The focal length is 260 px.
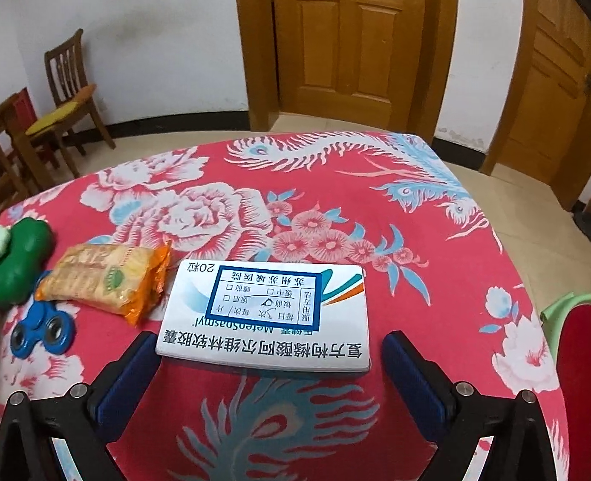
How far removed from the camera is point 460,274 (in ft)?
0.46

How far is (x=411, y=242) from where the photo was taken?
6.07 inches

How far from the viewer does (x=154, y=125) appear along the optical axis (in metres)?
1.42

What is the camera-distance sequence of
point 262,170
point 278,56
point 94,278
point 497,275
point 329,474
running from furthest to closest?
point 278,56, point 262,170, point 497,275, point 94,278, point 329,474

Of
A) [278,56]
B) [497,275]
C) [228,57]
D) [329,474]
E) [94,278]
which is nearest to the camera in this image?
[329,474]

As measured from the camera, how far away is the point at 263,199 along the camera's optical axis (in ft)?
0.59

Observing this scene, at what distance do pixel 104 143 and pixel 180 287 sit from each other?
2071 millimetres

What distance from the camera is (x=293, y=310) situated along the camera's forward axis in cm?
10.5

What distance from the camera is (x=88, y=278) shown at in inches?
4.37

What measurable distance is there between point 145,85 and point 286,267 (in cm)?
168.4

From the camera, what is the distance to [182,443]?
81 millimetres

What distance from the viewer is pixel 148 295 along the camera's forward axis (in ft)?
0.38

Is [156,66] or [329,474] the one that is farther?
[156,66]

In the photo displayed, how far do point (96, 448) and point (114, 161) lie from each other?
1713 mm

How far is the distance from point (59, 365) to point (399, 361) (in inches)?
7.18

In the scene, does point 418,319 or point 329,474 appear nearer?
point 329,474

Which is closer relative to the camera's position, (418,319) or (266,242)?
(418,319)

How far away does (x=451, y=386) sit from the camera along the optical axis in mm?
68

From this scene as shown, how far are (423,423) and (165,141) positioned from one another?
1.68 meters

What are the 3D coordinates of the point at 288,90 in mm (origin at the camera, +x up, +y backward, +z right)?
(899, -1405, -24)

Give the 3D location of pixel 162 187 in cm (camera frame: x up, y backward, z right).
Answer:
(4.5, -19.3, -10.8)

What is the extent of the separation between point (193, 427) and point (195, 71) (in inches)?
59.62

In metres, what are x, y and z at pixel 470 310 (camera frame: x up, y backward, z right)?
(-0.037, -0.123, 0.101)
